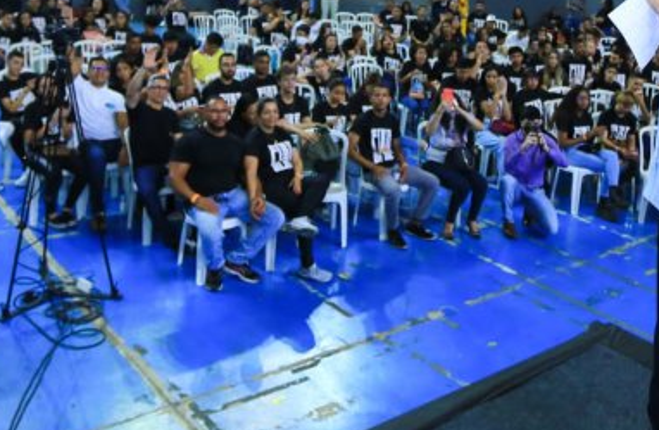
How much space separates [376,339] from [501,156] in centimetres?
359

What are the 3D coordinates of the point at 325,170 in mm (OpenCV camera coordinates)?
(-41, -360, 6329)

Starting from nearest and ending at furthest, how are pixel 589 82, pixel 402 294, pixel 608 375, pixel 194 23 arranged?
1. pixel 608 375
2. pixel 402 294
3. pixel 589 82
4. pixel 194 23

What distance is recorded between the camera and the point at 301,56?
1017cm

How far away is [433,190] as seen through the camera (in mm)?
6872

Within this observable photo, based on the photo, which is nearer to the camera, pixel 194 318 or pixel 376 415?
pixel 376 415

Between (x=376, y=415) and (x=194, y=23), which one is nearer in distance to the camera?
(x=376, y=415)

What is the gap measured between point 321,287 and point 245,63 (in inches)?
205

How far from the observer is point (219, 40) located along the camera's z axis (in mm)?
8815

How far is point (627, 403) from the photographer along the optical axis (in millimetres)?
3374

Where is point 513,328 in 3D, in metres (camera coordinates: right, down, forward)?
(1.15, 0.71, 5.32)

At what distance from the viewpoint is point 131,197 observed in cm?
626

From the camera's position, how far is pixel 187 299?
5260 millimetres

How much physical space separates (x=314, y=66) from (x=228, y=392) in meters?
5.18

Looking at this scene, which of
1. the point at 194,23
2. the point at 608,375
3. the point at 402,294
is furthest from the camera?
the point at 194,23

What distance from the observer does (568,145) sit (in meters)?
8.07

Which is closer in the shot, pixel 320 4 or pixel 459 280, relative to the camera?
pixel 459 280

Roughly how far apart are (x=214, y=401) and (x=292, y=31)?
997 centimetres

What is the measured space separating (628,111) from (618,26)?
6737mm

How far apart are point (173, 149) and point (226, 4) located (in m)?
11.9

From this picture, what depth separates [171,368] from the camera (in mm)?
4386

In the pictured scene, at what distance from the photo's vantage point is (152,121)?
604cm

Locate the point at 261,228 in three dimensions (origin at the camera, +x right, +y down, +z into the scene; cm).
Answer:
(-49, 9, 564)
